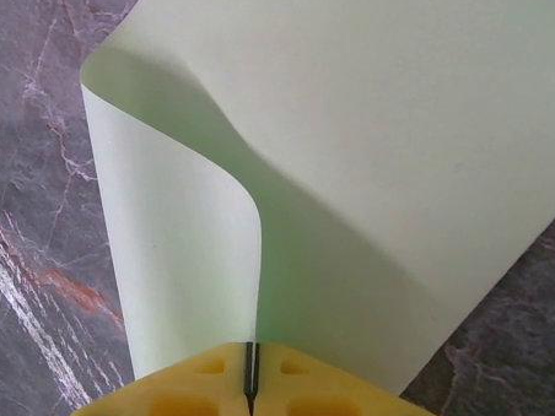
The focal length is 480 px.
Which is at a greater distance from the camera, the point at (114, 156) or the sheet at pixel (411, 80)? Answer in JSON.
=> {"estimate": "point at (114, 156)"}
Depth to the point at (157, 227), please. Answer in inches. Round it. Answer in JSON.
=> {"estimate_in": 4}
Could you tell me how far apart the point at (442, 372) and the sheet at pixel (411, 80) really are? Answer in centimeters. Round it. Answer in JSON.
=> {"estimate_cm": 5}
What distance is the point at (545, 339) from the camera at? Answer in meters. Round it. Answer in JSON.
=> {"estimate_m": 0.08}
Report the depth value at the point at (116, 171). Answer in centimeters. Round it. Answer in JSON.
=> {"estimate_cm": 11}
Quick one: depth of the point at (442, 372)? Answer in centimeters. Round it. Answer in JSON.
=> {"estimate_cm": 9}
